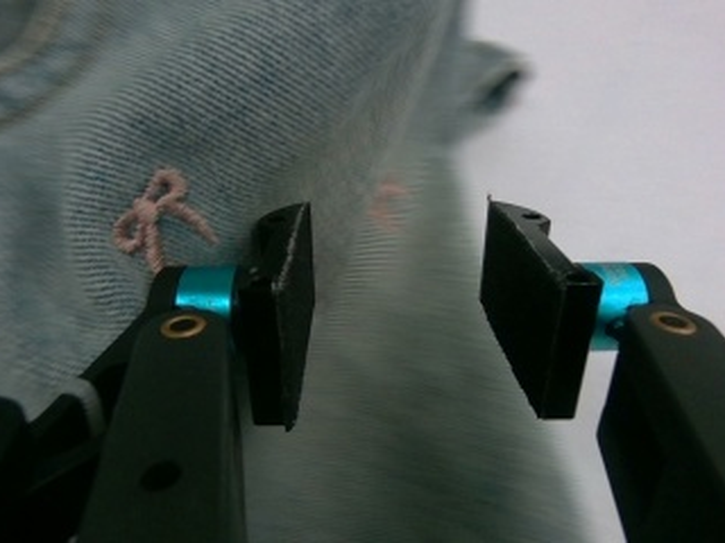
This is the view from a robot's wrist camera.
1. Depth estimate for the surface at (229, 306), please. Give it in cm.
Depth: 8.1 centimetres.
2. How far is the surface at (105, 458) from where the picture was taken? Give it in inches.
Somewhere near 2.1 inches.
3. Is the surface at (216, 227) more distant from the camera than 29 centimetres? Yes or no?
No.
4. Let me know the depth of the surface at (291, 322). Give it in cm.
That's 8.7 centimetres.
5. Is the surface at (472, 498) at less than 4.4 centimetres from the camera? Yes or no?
No.
